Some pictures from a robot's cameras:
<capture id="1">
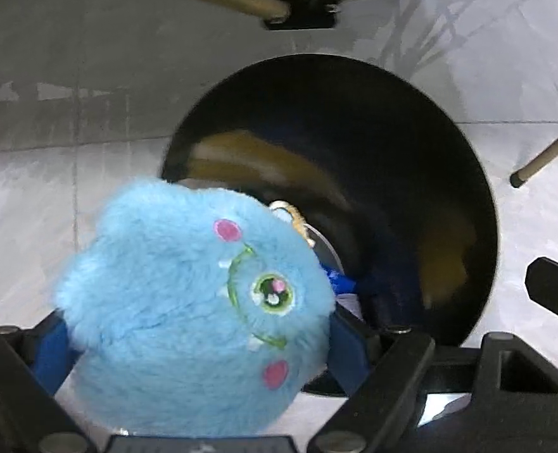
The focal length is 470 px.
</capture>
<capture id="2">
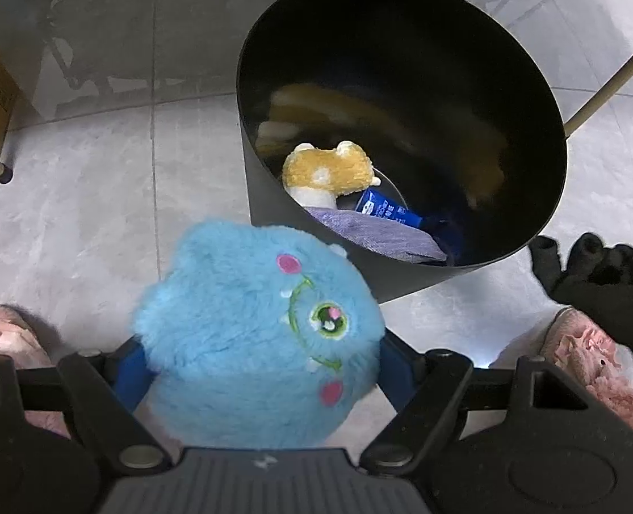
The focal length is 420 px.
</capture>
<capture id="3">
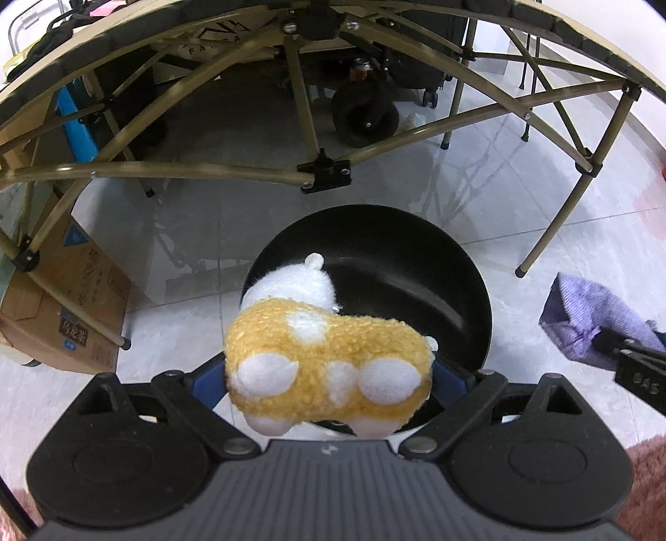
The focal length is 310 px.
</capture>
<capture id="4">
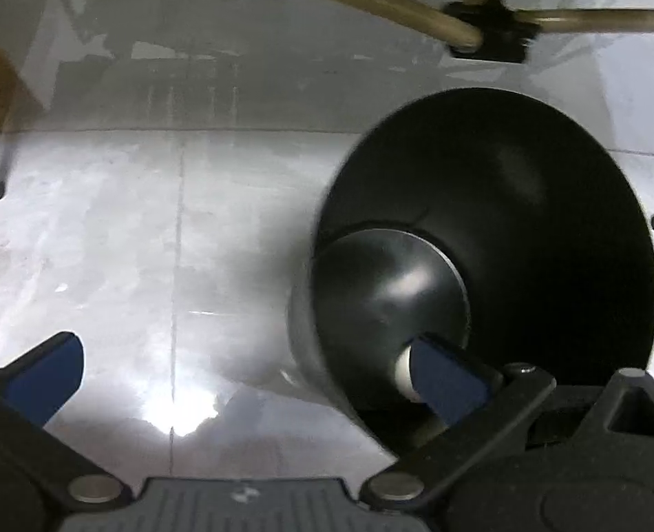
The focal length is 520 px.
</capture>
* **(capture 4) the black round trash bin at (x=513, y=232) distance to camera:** 41.2 centimetres
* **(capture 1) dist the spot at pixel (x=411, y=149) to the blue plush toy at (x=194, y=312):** 27.3 centimetres
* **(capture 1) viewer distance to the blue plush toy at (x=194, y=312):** 12.4 centimetres
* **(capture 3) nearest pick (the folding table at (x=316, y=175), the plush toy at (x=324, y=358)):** the plush toy
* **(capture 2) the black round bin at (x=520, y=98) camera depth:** 27.9 centimetres
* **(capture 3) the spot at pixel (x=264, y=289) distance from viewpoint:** 16.5 centimetres
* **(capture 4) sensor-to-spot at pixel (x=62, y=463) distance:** 6.3 centimetres
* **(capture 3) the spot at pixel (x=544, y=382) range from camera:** 8.0 centimetres
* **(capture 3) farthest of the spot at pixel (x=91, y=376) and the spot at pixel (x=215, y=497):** the spot at pixel (x=91, y=376)
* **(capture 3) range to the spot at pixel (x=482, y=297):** 25.8 centimetres
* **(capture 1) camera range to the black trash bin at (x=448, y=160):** 32.4 centimetres
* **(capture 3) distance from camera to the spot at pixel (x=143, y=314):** 55.0 centimetres
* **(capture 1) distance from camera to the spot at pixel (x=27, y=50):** 56.6 centimetres
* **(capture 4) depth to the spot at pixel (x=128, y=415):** 47.2 centimetres
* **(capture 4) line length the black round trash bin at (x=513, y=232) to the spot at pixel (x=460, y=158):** 9.1 centimetres
